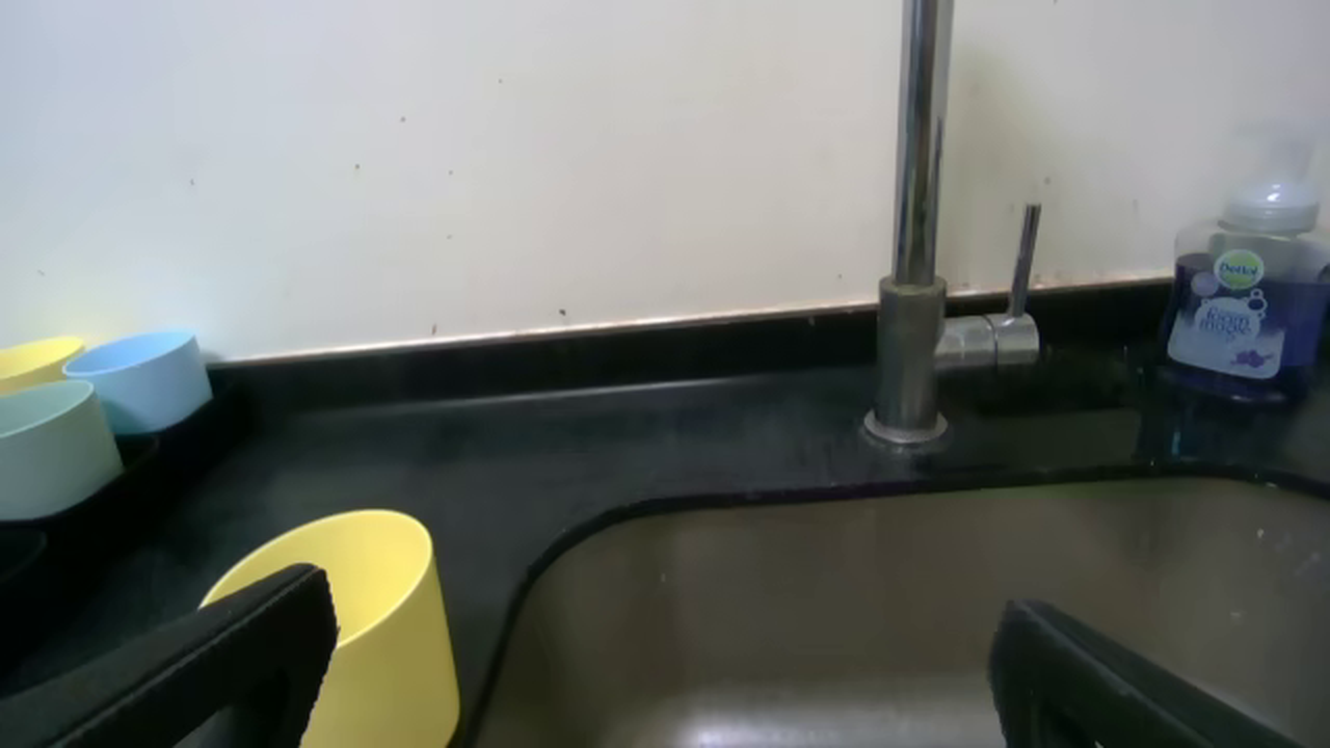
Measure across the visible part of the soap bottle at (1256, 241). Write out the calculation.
Actual size ≈ 14.7 cm
Edges: (1231, 397), (1274, 139)
Size in pixels = √((1274 − 1231)² + (397 − 139)²) = 262 px
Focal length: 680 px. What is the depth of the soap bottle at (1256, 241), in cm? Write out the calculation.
Depth = focal length × actual size / size in pixels = 680 × 14.7 / 262 = 38.2 cm
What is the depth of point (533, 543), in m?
0.369
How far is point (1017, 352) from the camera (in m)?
0.387
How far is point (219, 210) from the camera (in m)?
0.480
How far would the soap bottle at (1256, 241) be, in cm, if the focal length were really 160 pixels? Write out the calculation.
Depth = focal length × actual size / size in pixels = 160 × 14.7 / 262 = 9.0 cm
